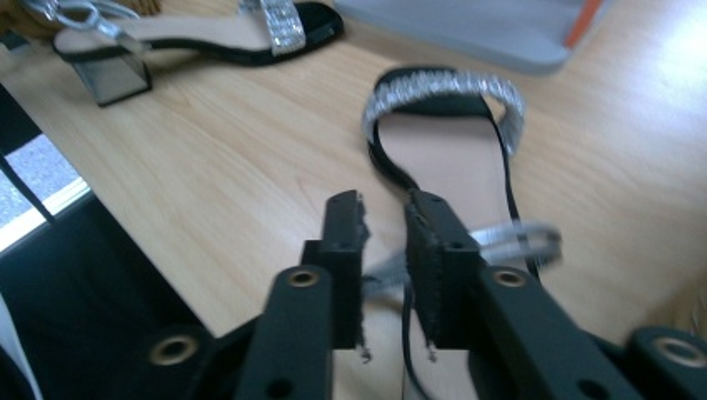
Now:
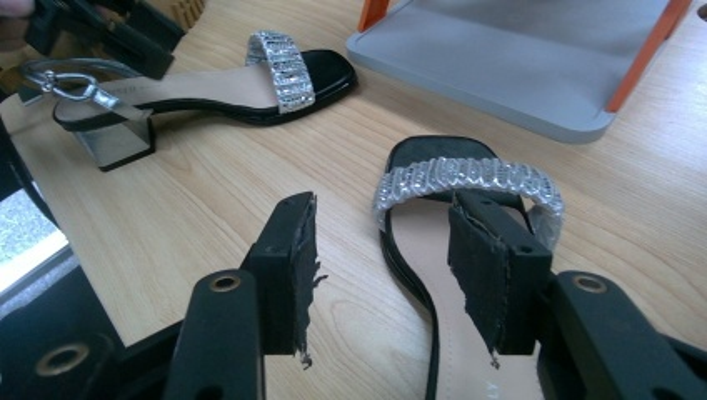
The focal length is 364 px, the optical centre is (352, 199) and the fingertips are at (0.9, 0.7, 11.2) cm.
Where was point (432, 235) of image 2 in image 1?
[416, 142]
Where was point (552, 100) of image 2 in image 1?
[519, 40]
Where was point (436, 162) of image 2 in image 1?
[417, 75]
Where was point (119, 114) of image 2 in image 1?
[122, 45]
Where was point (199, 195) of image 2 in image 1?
[199, 124]
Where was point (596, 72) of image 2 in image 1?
[555, 18]
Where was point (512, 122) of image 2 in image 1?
[484, 60]
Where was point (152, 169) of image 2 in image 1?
[151, 105]
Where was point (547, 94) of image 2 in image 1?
[514, 35]
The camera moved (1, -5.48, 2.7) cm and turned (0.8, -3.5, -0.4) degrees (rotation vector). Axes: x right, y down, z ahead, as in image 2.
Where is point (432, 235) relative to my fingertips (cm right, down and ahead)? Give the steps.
Same point in image 1: (416, 142)
Lens distortion: small
Corrected for the turn = (416, 142) rotated by (-0.8, 3.5, 0.4) degrees = (439, 147)
Shift in y = 147 - 235 = -88 px
Pixels from centre = 147 - 199 = -52 px
Depth = (focal length · move down - pixels from centre · move ahead) / shift = (364 · (-5.48) - (-52) · 2.7) / (-88) = (-1994.72 - (-140.4)) / (-88) = -1854.32 / (-88) = 21.1 cm
Right of the camera = (x - centre x) · depth / focal length = (432 - 352) · 21.1 / 364 = 4.6 cm
Down from the camera = (y - centre y) · depth / focal length = (235 - 199) · 21.1 / 364 = 2.1 cm
Offset = (right, down, depth) - fingertips = (4.6, 2.1, 21.1) - (0.9, 0.7, 11.2) = (3.7, 1.4, 9.9) cm
Would closing now pinch that exact spot? no
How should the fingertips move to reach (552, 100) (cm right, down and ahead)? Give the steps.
Same point in image 1: (519, 40)
Lens distortion: small
Corrected for the turn = (519, 40) rotated by (-0.8, 3.5, 0.4) degrees = (547, 43)
Shift in y = 43 - 100 = -57 px
Pixels from centre = 43 - 199 = -156 px
Depth = (focal length · move down - pixels from centre · move ahead) / shift = (364 · (-5.48) - (-156) · 2.7) / (-57) = (-1994.72 - (-421.2)) / (-57) = -1573.52 / (-57) = 27.6 cm
Right of the camera ≈ 15.4 cm
Down from the camera ≈ -7.5 cm
Offset = (right, down, depth) - fingertips = (15.4, -7.5, 27.6) - (0.9, 0.7, 11.2) = (14.5, -8.2, 16.4) cm
Would closing now pinch that exact spot? no
